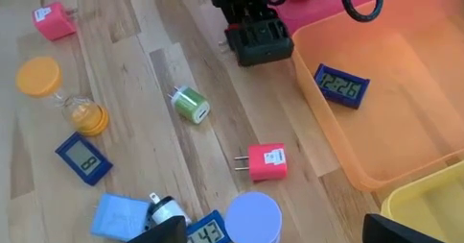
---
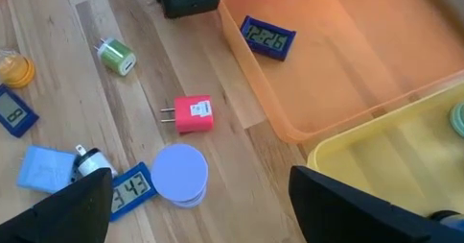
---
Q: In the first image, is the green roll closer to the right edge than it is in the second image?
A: Yes
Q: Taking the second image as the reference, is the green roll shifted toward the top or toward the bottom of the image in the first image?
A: Toward the bottom
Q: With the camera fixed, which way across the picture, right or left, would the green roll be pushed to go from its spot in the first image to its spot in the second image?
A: Left
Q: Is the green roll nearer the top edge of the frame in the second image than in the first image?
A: Yes
